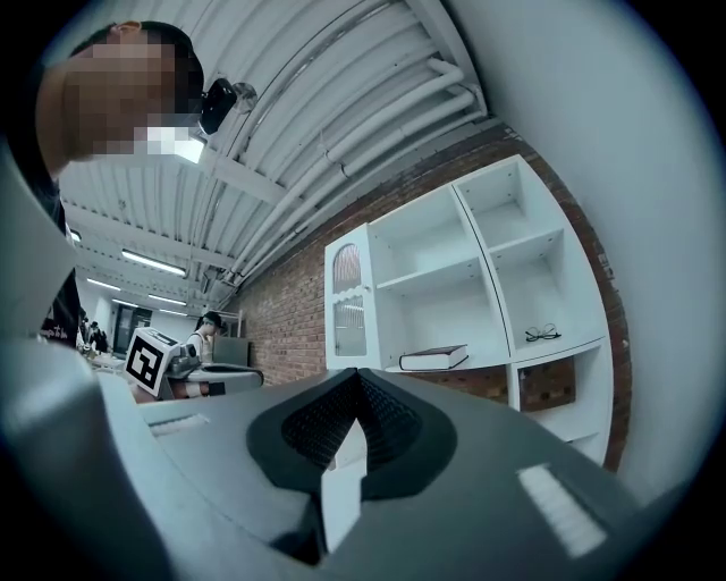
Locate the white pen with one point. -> can't see any white pen
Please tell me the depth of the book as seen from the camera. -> 43.1 centimetres
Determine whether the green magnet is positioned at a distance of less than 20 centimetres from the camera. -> green magnet not found
